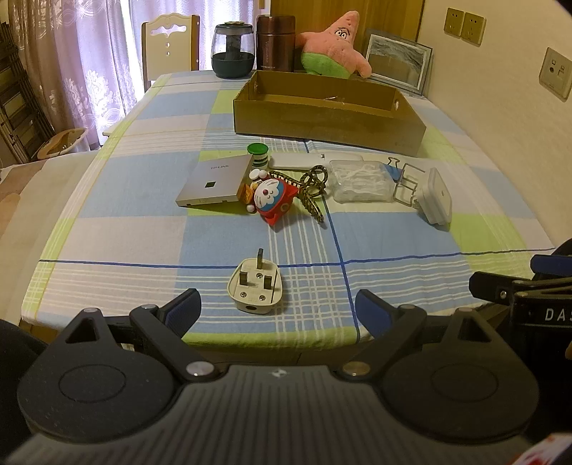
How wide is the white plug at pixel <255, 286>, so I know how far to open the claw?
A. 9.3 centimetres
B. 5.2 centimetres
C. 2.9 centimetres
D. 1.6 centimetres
B
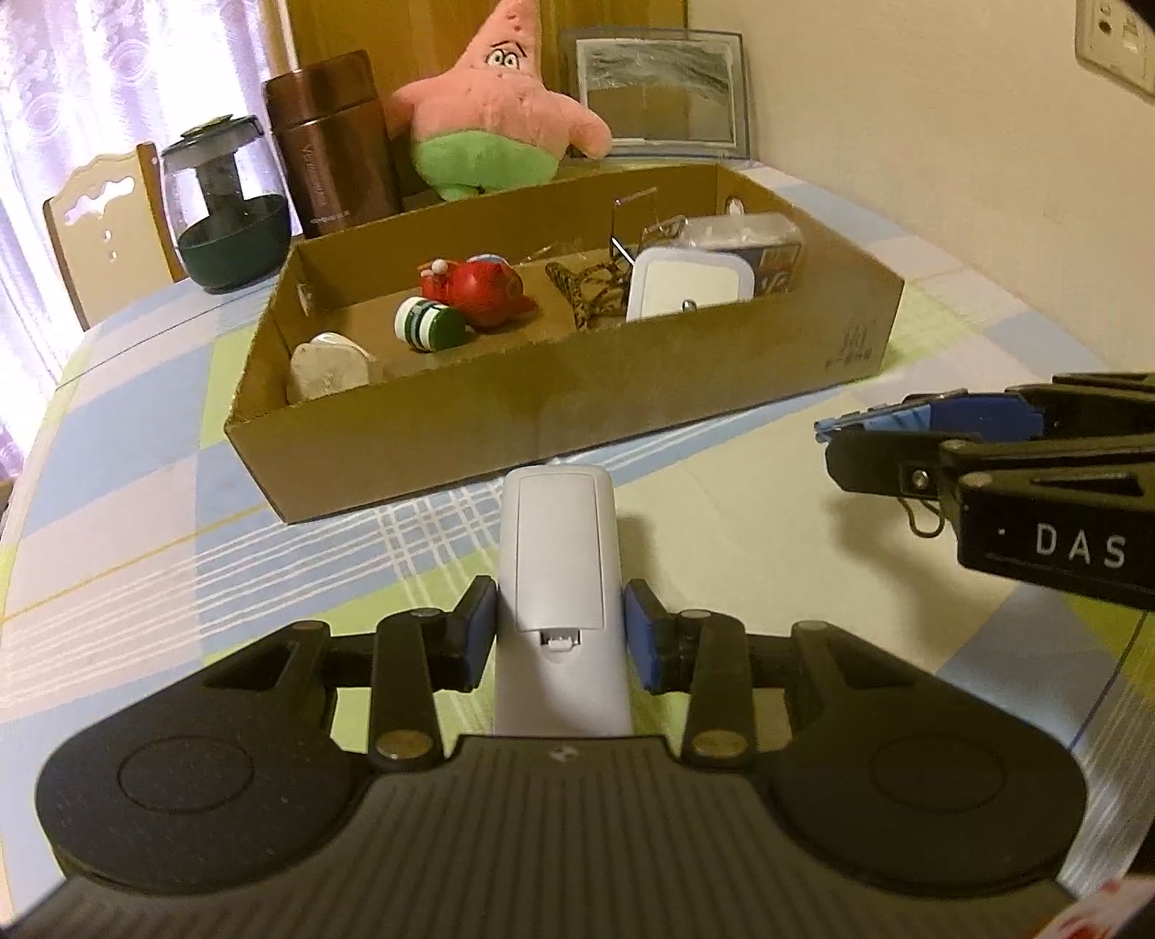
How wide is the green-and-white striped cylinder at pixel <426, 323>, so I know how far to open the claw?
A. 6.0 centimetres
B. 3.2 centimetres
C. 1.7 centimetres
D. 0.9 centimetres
B
